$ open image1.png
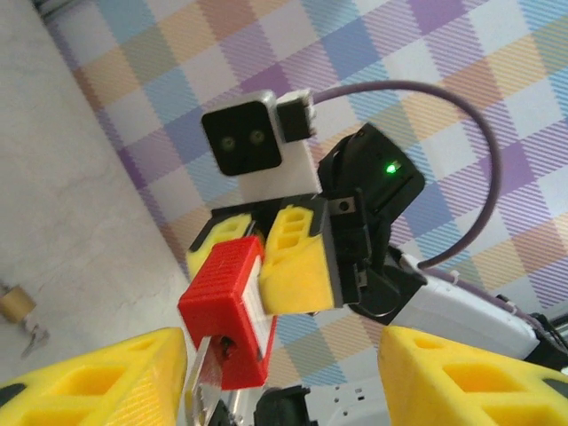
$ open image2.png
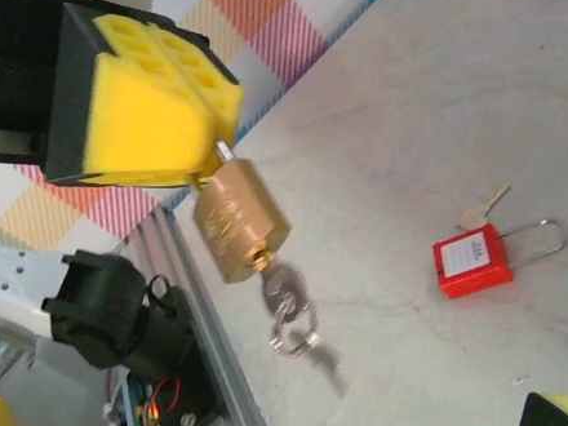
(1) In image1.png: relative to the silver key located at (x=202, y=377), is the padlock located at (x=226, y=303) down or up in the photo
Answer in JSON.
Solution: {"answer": "up"}
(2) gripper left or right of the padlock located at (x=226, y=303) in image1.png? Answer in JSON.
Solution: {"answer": "right"}
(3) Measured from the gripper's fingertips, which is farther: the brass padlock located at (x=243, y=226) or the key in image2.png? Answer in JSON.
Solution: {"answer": "key"}
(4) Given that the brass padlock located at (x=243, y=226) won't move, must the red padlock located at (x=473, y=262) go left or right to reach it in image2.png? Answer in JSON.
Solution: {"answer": "left"}
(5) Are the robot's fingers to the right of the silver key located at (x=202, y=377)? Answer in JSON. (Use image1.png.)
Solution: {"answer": true}
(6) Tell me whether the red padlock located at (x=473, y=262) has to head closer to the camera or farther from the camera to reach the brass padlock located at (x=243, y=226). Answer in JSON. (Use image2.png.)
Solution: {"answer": "closer"}
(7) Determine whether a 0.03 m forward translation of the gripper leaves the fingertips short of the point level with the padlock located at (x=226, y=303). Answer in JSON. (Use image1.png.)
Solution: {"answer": false}
